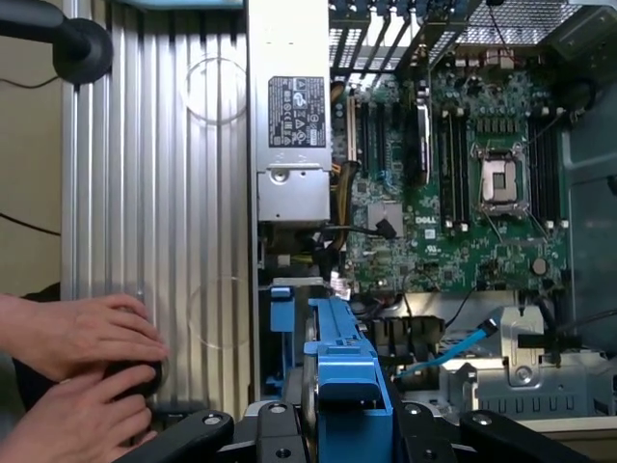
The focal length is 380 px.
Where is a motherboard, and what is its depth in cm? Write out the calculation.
Pixel: (472, 203)
Edges: (441, 69), (459, 292)
Apparent size = √((459 - 441)² + (292 - 69)²) = 224 px
Actual size ≈ 29.4 cm
Distance from the camera = focal length × actual size / apparent size = 380 × 29.4 / 224 = 49.9 cm
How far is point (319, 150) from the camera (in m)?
0.335
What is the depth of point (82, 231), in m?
0.484
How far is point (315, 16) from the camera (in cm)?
33.9
